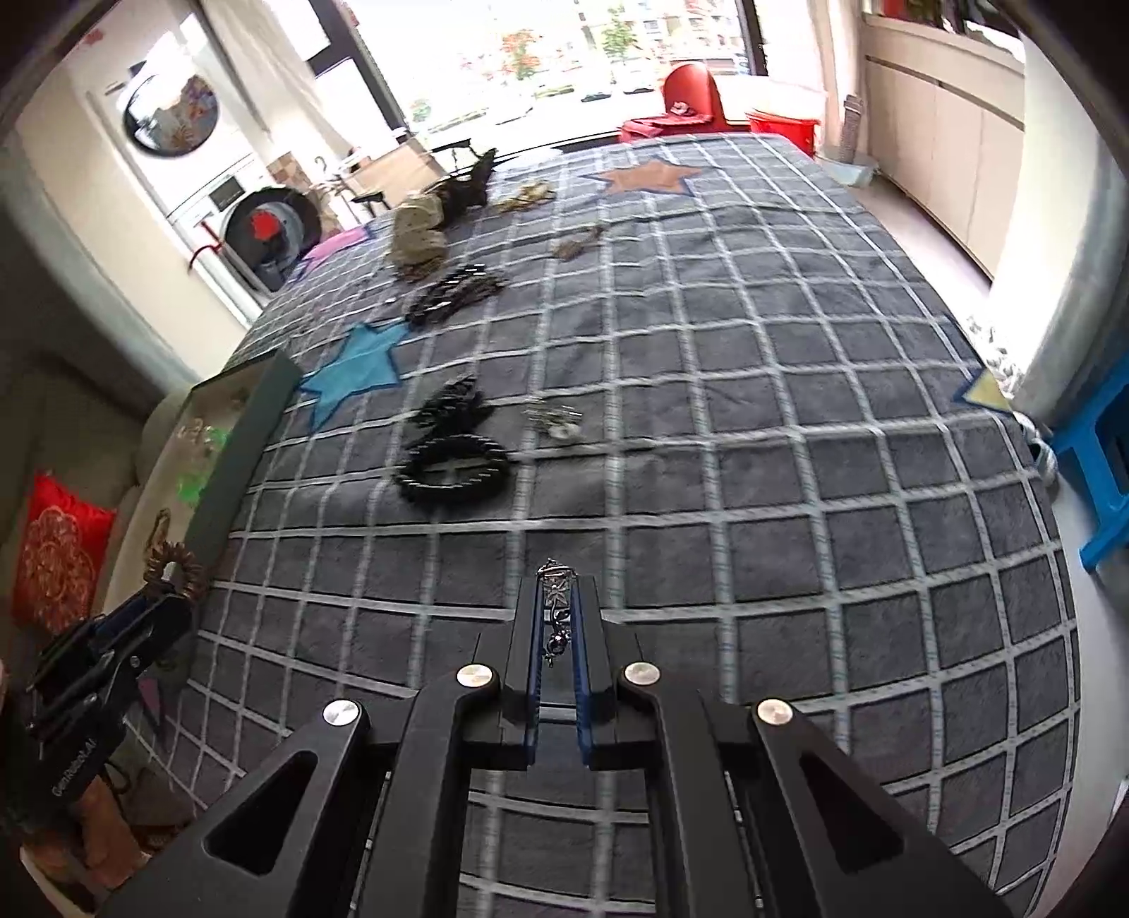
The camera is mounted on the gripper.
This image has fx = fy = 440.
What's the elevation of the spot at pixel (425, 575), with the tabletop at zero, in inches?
0.0 inches
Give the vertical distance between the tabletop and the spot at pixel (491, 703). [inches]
3.6 inches
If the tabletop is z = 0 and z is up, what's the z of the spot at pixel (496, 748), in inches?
3.8 inches
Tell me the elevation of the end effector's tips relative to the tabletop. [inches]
1.6 inches
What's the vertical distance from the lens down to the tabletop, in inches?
6.4 inches
